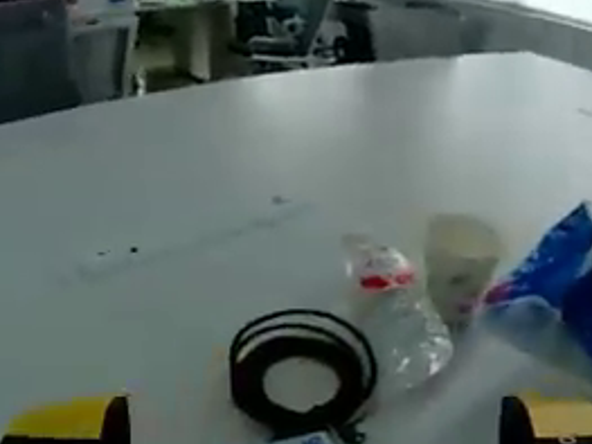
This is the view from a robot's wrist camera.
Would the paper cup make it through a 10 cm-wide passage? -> Yes.
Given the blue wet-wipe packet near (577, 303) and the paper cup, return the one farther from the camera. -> The paper cup.
